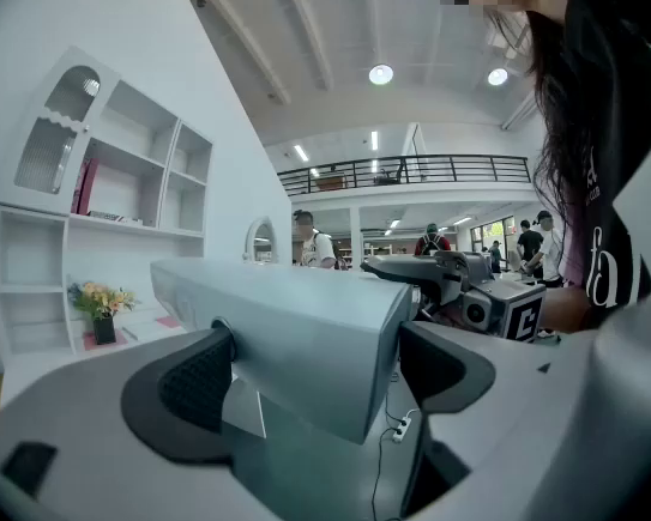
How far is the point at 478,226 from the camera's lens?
223.97 inches

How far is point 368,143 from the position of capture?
508.6 centimetres

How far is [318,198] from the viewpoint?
4.558 m

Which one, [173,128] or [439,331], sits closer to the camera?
[439,331]

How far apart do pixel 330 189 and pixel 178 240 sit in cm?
431.5

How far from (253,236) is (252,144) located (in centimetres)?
116.2

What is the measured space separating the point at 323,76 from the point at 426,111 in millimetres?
3019

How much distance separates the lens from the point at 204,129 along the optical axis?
1.106 meters

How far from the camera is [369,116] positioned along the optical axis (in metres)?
4.084

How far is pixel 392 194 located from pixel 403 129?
2519 millimetres

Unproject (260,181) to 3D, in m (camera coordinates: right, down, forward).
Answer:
(-0.810, -0.987, 2.032)

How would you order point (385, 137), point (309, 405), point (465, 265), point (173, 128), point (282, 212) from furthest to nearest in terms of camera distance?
point (385, 137), point (282, 212), point (173, 128), point (465, 265), point (309, 405)

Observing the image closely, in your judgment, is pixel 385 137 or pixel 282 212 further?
pixel 385 137

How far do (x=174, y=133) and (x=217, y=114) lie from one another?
0.900 meters

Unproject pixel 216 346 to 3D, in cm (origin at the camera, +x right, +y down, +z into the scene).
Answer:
(-6.6, 5.5, 9.7)

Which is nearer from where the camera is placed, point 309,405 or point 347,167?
point 309,405

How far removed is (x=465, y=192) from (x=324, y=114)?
14.386 feet

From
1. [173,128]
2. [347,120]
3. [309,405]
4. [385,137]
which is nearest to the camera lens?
[309,405]

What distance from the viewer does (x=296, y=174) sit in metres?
5.029

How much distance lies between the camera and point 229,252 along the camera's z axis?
1.545 m

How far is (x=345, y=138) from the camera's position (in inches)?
193.08

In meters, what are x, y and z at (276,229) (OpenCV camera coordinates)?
(-0.683, -0.430, 2.415)

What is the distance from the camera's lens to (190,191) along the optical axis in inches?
38.41
